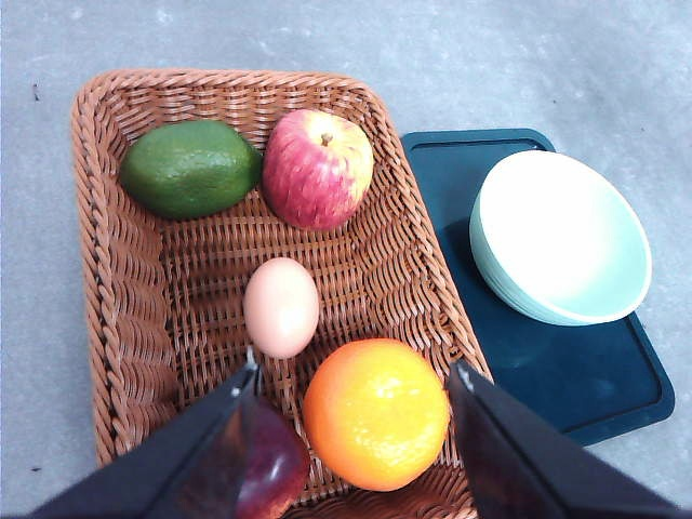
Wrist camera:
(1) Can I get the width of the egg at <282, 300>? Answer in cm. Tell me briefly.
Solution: Something like 4.3 centimeters.
